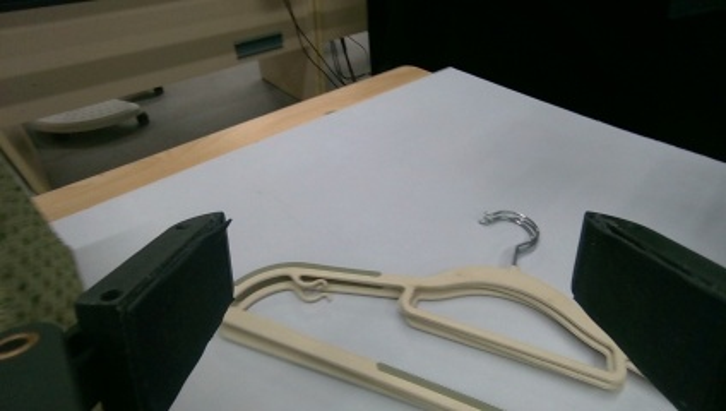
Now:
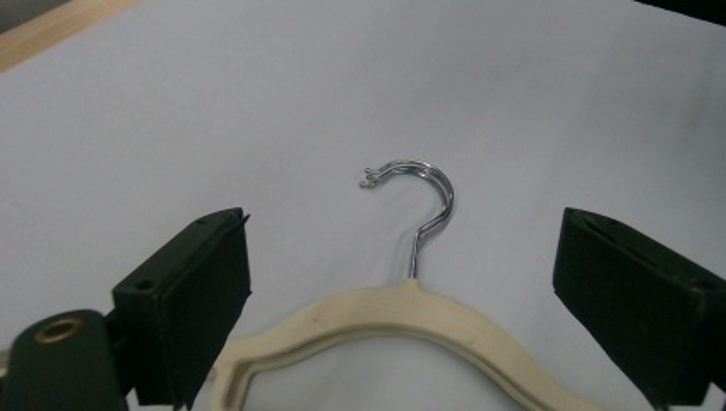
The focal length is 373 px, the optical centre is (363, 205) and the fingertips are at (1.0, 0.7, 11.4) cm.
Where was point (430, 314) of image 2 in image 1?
[526, 283]
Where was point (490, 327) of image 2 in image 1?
[560, 295]
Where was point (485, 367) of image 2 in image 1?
[558, 317]
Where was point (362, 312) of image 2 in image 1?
[486, 275]
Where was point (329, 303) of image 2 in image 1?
[466, 268]
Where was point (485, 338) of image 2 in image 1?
[558, 299]
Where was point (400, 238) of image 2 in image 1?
[505, 251]
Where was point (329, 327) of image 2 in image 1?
[467, 280]
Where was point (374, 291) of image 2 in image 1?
[492, 268]
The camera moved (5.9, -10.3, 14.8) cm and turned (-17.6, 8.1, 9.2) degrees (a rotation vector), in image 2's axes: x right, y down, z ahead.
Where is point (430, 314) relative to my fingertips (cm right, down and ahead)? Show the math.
Match in image 1: (526, 283)
Lens distortion: small
Corrected for the turn = (526, 283) rotated by (17.6, -8.1, -9.2) degrees = (466, 145)
Parallax in y = 145 - 314 = -169 px
Pixels from centre = 145 - 205 = -60 px
Depth = (focal length * move down - pixels from centre * move ahead) / parallax = (373 * (-10.3) - (-60) * 14.8) / (-169) = (-3841.9 - (-888)) / (-169) = -2953.9 / (-169) = 17.5 cm
Right of the camera = (x - centre x) * depth / focal length = (430 - 363) * 17.5 / 373 = 3.1 cm
Down from the camera = (y - centre y) * depth / focal length = (314 - 205) * 17.5 / 373 = 5.1 cm
From the fingertips = (right, down, depth) - fingertips = (3.1, 5.1, 17.5) - (1.0, 0.7, 11.4) = (2.1, 4.4, 6.1) cm
Would the fingertips close on that exact spot? no
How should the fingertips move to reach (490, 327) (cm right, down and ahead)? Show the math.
Match in image 1: (560, 295)
Lens distortion: small
Corrected for the turn = (560, 295) rotated by (17.6, -8.1, -9.2) degrees = (497, 151)
Parallax in y = 151 - 327 = -176 px
Pixels from centre = 151 - 205 = -54 px
Depth = (focal length * move down - pixels from centre * move ahead) / parallax = (373 * (-10.3) - (-54) * 14.8) / (-176) = (-3841.9 - (-799.2)) / (-176) = -3042.7 / (-176) = 17.3 cm
Right of the camera = (x - centre x) * depth / focal length = (490 - 363) * 17.3 / 373 = 5.9 cm
Down from the camera = (y - centre y) * depth / focal length = (327 - 205) * 17.3 / 373 = 5.7 cm
From the fingertips = (right, down, depth) - fingertips = (5.9, 5.7, 17.3) - (1.0, 0.7, 11.4) = (4.9, 5.0, 5.9) cm
Would the fingertips close on that exact spot? no
